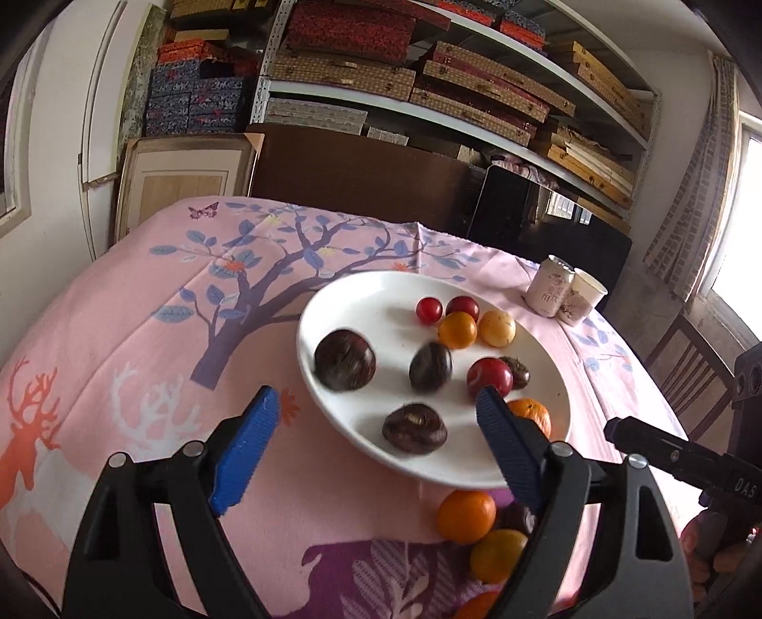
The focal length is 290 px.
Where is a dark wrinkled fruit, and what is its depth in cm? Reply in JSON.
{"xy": [345, 357], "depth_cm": 19.6}
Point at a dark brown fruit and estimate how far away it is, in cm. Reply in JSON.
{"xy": [429, 373], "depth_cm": 21.8}
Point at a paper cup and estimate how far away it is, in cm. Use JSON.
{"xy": [586, 293], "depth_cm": 39.1}
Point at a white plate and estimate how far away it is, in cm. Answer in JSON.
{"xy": [374, 304], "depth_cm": 30.6}
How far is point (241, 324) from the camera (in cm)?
24.9
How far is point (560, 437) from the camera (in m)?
0.187
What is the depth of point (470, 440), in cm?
20.4
